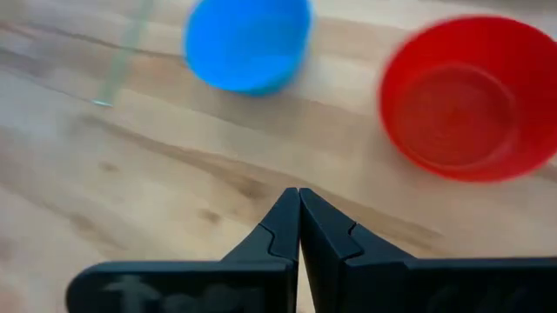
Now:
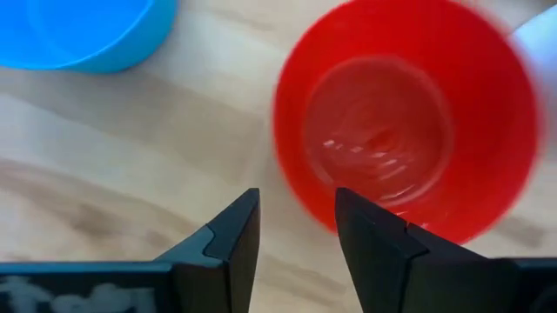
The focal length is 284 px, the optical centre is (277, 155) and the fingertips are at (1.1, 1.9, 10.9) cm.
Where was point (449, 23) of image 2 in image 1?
[503, 33]
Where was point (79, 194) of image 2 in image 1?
[243, 171]
